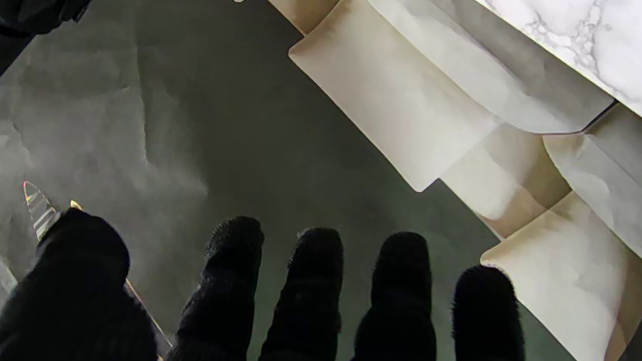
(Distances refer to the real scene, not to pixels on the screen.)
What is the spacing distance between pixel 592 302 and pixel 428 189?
245 millimetres

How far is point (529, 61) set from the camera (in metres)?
0.606

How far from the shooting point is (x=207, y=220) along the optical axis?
0.656 metres

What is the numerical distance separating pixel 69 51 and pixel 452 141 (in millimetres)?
672

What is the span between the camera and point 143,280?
2.178 ft

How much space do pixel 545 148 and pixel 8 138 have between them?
0.904 metres

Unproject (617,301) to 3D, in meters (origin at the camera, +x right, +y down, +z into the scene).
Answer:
(0.367, 0.151, 0.567)

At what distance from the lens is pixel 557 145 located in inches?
23.48

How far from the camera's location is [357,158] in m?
0.667

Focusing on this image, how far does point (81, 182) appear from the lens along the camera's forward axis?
0.718m

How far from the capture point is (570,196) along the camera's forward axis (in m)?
0.591

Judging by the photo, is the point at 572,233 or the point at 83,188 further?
the point at 83,188

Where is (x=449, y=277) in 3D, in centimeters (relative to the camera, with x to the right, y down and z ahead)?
(18.0, 13.8, 62.6)

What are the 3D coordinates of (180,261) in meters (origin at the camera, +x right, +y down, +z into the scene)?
(-0.223, 0.129, 0.653)

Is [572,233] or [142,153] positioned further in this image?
[142,153]

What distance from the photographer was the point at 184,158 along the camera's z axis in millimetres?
676

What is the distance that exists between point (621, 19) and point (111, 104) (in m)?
0.691

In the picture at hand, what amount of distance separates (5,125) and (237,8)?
497 millimetres

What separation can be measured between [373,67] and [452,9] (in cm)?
13.2

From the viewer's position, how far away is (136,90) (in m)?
0.702
